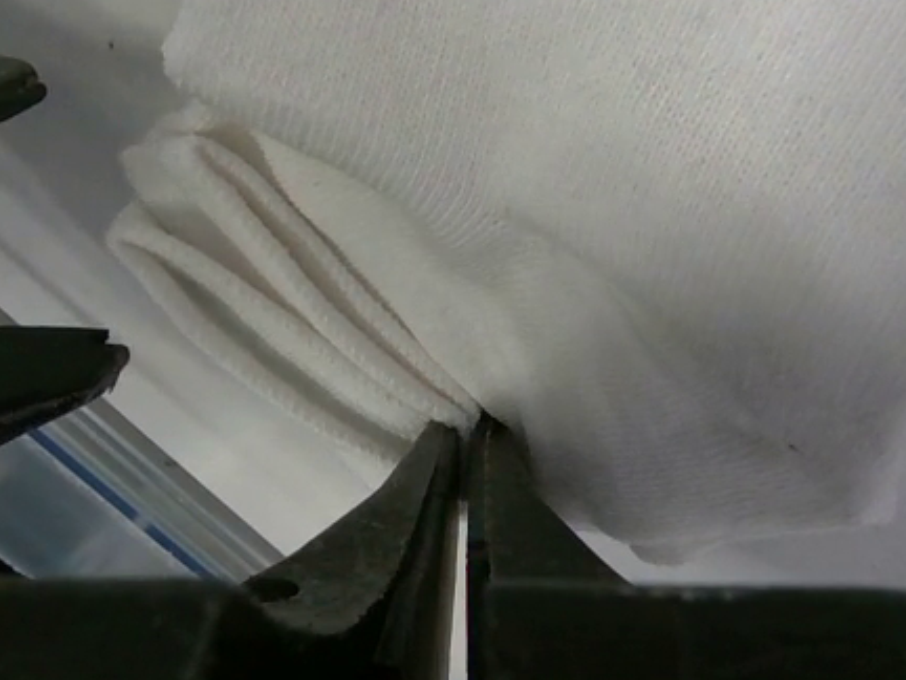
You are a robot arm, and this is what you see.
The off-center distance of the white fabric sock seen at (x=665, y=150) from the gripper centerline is 2 centimetres right.
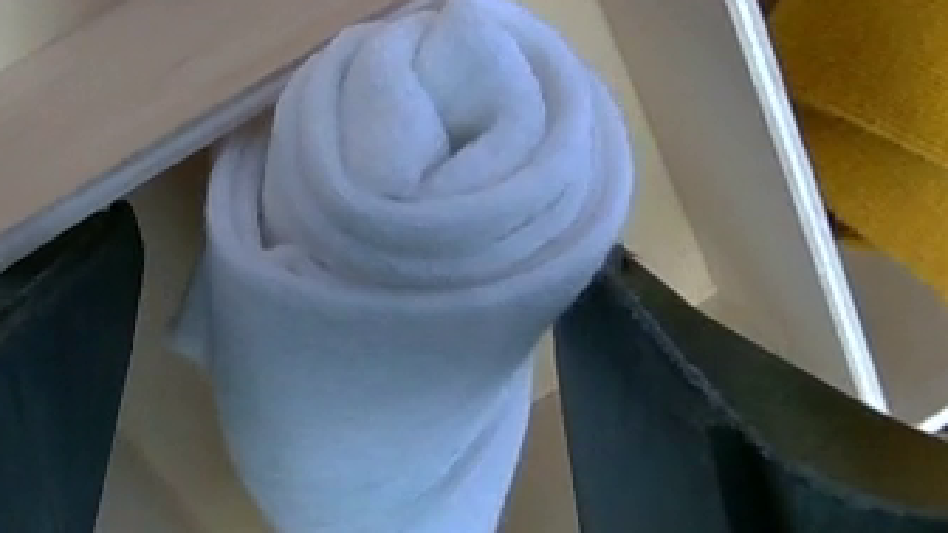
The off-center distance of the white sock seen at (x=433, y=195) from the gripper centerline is 1 centimetre right.
